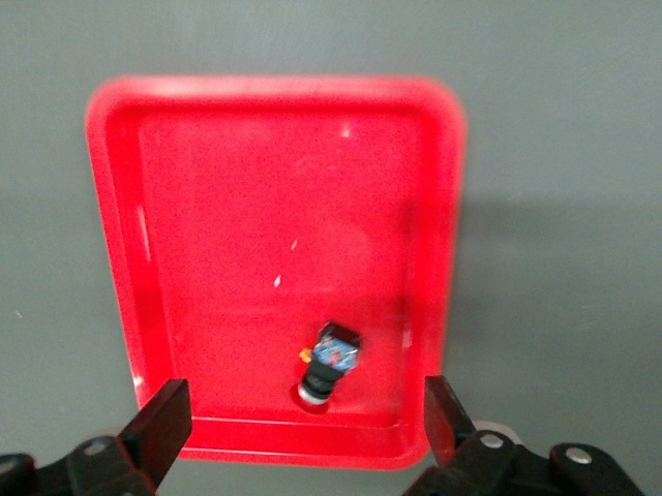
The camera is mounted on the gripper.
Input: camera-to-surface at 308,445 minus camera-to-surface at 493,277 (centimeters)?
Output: Depth difference is 5.0 cm.
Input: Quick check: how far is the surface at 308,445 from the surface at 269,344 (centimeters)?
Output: Just about 10.7 cm.
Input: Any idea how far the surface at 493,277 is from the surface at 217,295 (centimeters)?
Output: About 23.3 cm.
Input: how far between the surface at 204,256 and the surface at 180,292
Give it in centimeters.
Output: Roughly 4.2 cm in a straight line.
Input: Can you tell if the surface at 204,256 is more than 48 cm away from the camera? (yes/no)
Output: no
